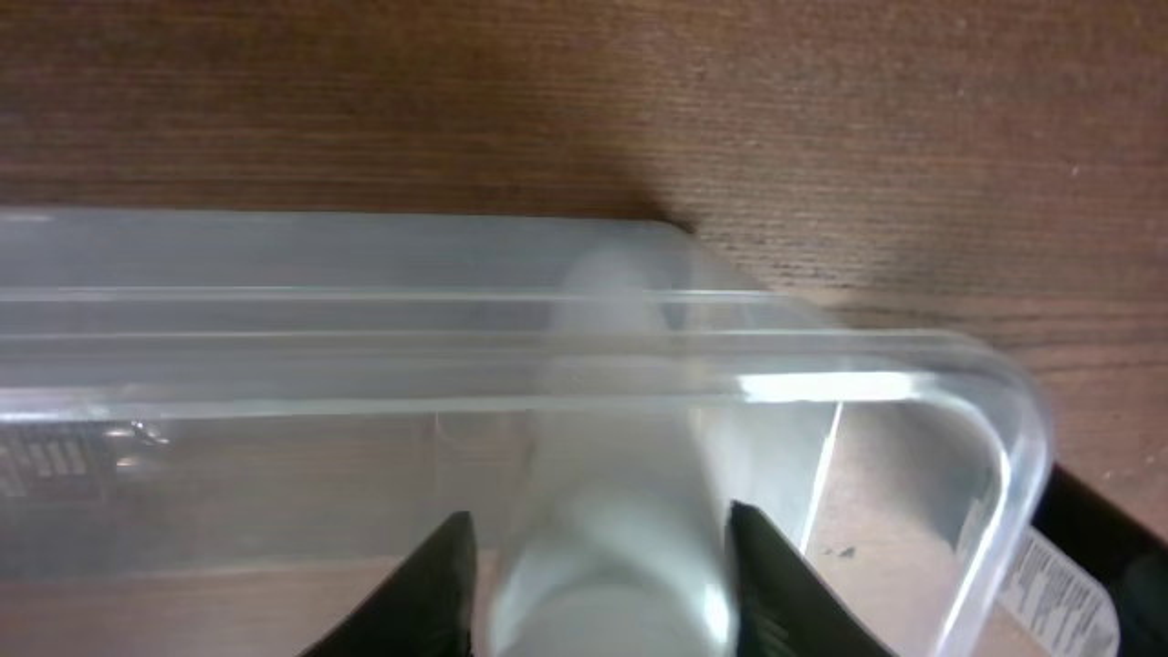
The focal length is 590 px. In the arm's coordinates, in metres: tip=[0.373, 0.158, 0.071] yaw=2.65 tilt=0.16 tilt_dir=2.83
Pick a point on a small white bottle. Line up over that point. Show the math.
Small white bottle: at (612, 537)
Going straight down, the gripper lands at: (536, 341)
Error right in the picture ~ 0.002 m
Error up in the picture ~ 0.015 m, after correcting for the viewing angle (in raw pixels, the point is below the landing spot)
Picture right, in the arm's axes = (cos(yaw), sin(yaw)) = (cos(2.65), sin(2.65)) = (-0.882, 0.472)
Picture up, in the arm's axes = (-sin(yaw), cos(yaw)) = (-0.472, -0.882)
Move = error right * picture right + error up * picture up = 0.002 * (-0.882, 0.472) + 0.015 * (-0.472, -0.882) = (-0.009, -0.012) m
Goal = tip + move = (0.373, 0.158) + (-0.009, -0.012) = (0.364, 0.146) m
Length of the move = sqrt((-0.009)**2 + (-0.012)**2) = 0.015 m
Lined up already (within 0.02 m)? 0.015 < 0.02, so yes
